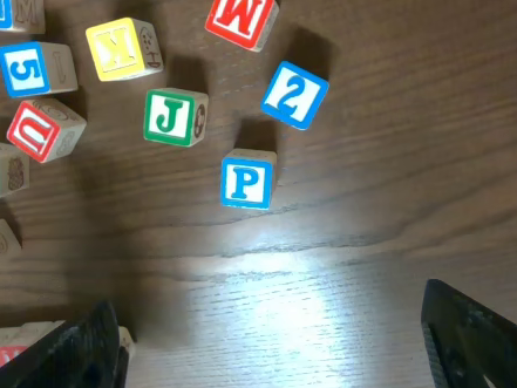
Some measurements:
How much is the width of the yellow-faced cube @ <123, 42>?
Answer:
0.038 metres
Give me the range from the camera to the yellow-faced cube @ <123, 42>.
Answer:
0.216 metres
